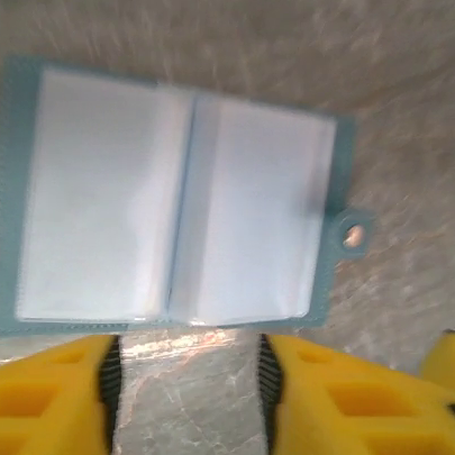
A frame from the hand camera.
For alignment with the teal wallet, the direction of travel is left.
Seen from the camera, the teal wallet lies at a depth of 179 mm.
